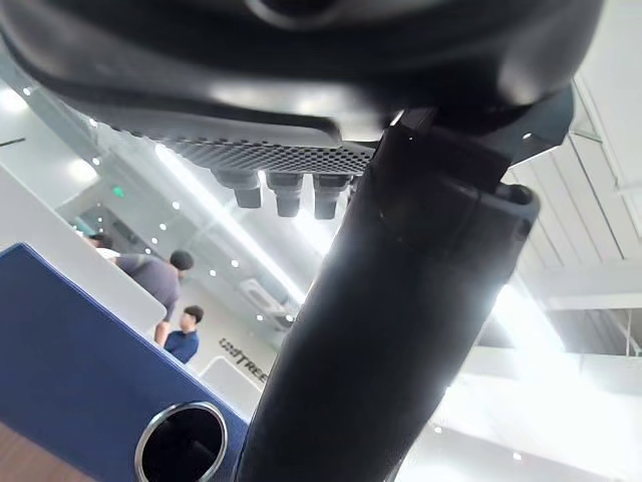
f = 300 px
larger camera distance the spot at column 617, row 243 or the spot at column 410, row 93:
spot at column 617, row 243
range the spot at column 410, row 93 to the spot at column 617, row 237 (cm):
285.8
the spot at column 617, row 237 depth value (cm):
209.0
measured depth of the spot at column 427, row 158 (cm):
4.8
the spot at column 257, row 121 distance to camera (cm):
5.0
the spot at column 200, row 64 depth from viewpoint (cm):
4.0
spatial distance the spot at column 390, row 425 to the spot at column 617, row 243 (cm):
288.6
the spot at column 390, row 425 observed depth (cm):
5.5
